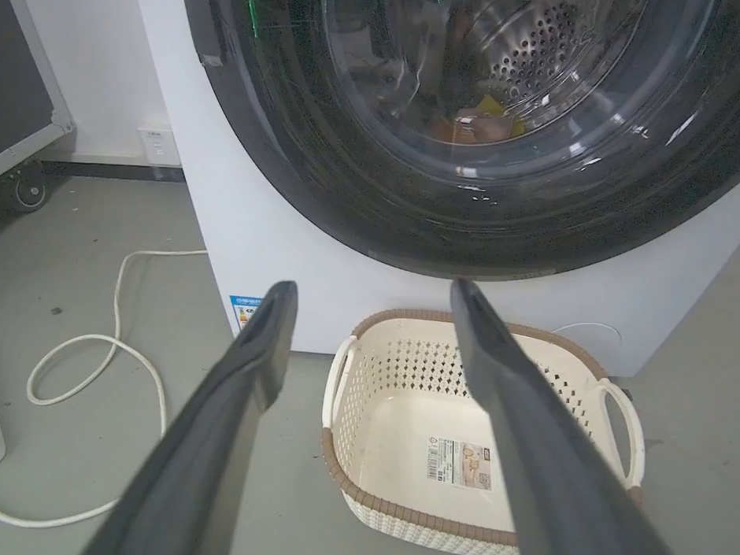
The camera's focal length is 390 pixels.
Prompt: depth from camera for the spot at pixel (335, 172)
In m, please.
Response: 0.361 metres

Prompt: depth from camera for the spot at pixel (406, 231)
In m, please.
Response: 0.386 metres

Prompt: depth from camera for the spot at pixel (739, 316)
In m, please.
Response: 0.706 metres

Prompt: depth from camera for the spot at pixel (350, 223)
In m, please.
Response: 0.386 metres

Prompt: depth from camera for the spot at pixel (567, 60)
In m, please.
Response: 0.342 metres

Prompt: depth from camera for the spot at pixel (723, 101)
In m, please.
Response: 0.282 metres

